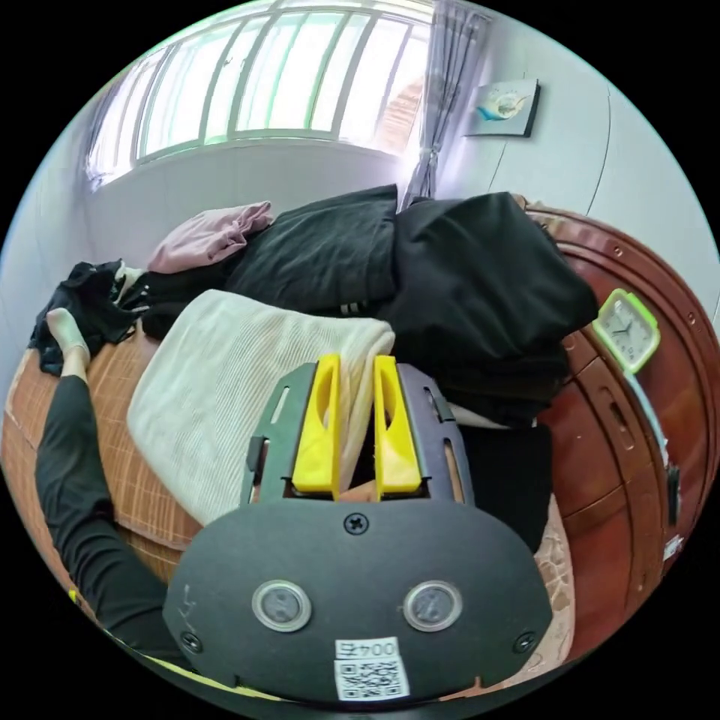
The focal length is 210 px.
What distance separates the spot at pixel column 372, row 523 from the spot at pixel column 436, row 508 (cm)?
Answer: 1.7 cm
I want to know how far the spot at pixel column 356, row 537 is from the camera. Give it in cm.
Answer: 4.1 cm
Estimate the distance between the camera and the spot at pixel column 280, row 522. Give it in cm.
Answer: 4.3 cm
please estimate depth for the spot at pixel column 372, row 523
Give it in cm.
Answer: 4.4 cm
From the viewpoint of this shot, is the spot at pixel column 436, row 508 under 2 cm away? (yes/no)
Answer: no
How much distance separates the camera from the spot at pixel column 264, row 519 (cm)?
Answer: 4.3 cm
